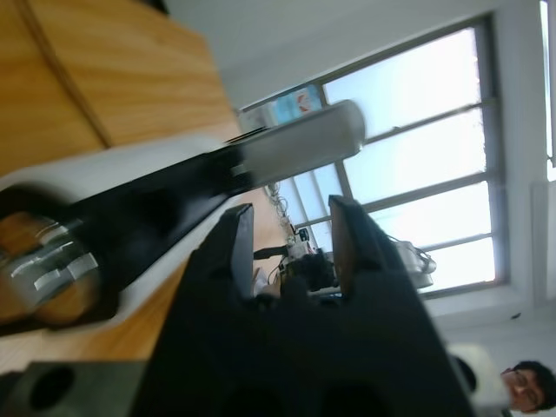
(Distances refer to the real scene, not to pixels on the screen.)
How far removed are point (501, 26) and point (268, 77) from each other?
66.26 inches

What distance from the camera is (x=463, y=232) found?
8.170 feet

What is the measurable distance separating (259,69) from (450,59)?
1476mm

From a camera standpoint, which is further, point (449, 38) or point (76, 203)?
point (449, 38)

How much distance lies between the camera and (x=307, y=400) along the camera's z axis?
0.04 meters

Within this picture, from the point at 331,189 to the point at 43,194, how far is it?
8.119 feet

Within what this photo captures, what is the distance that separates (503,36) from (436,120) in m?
0.65

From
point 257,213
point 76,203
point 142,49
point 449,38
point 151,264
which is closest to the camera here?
point 76,203

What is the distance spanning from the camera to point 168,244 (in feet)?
0.55

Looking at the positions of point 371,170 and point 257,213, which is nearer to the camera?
point 257,213

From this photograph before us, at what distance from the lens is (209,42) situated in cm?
209.0

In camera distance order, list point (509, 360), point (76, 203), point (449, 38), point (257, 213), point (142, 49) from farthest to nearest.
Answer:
point (509, 360) > point (449, 38) > point (257, 213) > point (142, 49) > point (76, 203)

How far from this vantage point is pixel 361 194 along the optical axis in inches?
97.94

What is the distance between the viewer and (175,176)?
0.19 m

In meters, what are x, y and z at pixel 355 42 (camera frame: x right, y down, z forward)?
(0.525, -1.337, 1.876)

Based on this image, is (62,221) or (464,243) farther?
(464,243)

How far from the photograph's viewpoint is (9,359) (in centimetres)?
22.9

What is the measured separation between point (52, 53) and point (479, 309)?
3.34 m

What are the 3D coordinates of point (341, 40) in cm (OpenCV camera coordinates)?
(42.6, -136.0, 189.1)

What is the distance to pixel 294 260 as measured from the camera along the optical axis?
444mm

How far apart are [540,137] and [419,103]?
2.886ft

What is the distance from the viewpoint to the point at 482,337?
98.08 inches

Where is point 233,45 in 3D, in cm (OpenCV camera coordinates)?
(-40.6, -144.0, 206.1)
